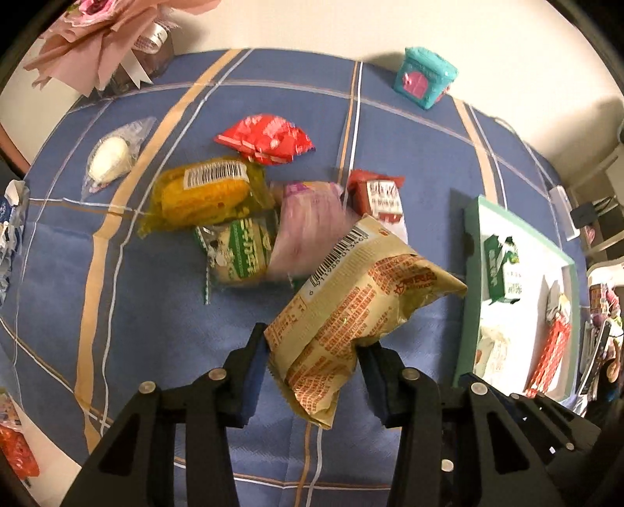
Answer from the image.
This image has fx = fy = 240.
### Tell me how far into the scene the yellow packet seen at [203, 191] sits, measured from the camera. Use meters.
roughly 0.156 meters

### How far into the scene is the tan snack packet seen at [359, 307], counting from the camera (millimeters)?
roughly 90 millimeters

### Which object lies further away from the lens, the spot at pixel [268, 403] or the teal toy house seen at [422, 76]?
the teal toy house seen at [422, 76]

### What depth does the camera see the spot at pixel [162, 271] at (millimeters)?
roughly 172 millimeters

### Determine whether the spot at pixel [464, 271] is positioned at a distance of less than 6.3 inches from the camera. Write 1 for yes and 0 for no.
0

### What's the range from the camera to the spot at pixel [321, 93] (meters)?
roughly 0.252 meters

